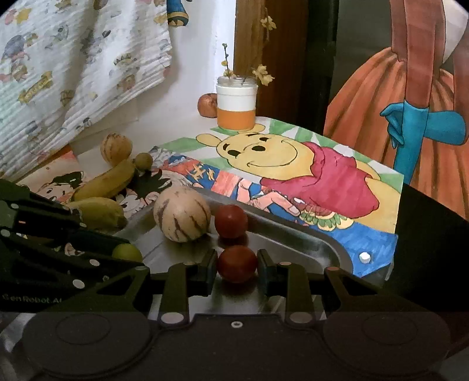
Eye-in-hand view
From where the camera stands, is the small brown round fruit at (144,160) or the striped cream melon closer?

striped cream melon

Which is closest to the camera between the small green fruit at (127,253) and the apple?

small green fruit

How far is the steel tray at (328,249) away from the small green fruit at (127,253) in centimeters?

16.3

Let me know whether the red fruit at (231,221) exceeds 6cm in width. Answer yes or no.

No

What's the 3D distance the small brown round fruit at (144,160) to the apple at (207,105) in centimeters?

24.5

